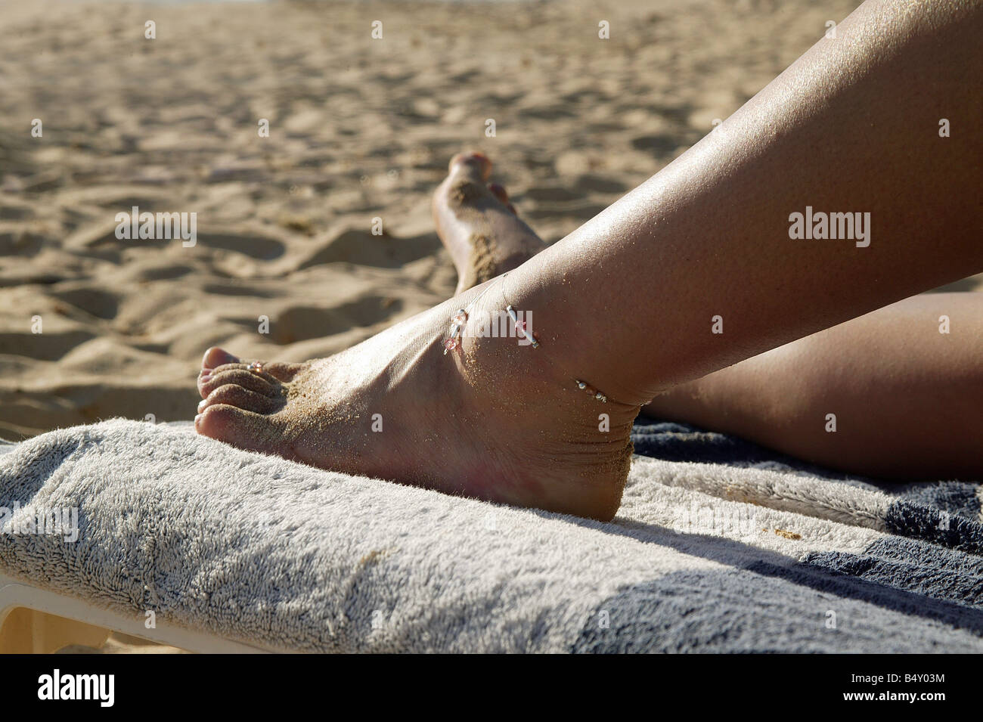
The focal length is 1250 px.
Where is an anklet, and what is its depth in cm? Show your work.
Location: (520, 330)
Endpoints: (455, 312), (606, 397)
Span in the image = √((606 - 455)² + (397 - 312)²) = 173 px
Physical span ≈ 8.8 cm
Distance from the camera = focal length · physical span / span in the image = 1250 · 8.8 / 173 = 63.6 cm
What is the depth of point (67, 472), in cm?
57.7
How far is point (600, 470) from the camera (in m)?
0.620
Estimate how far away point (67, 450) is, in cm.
59.0
